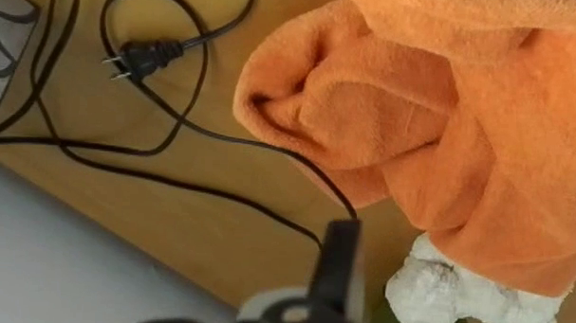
Q1. What depth does the camera see the orange cloth at (562, 102) at? Reply in plain English.
A1. Looks like 395 mm.

Q2. I'd like the distance from the camera to point (472, 78). Reply in plain English.
A2. It's roughly 421 mm from the lens.

Q3. What's the as-the-crow-flies distance from the orange cloth at (562, 102) to point (120, 164)? Reply in plain English.
A3. 352 mm

Q4. Which is farther away in this picture, point (268, 83) or point (120, 164)? Reply in plain English.
A4. Point (120, 164) sits farther back.

Q5. How far away does point (554, 192) sit from the point where this was shot? Reply in plain English.
A5. 433 mm or so.

Q6. Compute the depth difference, point (38, 102) minus point (444, 89). Reply in plain English.
A6. 78 mm, approximately.

Q7. Point (38, 102) from point (268, 83), distance? Reply in plain English.
A7. 173 mm

Q8. Please report the distance between the lens and point (574, 233). Reply in plain English.
A8. I'd estimate 446 mm.

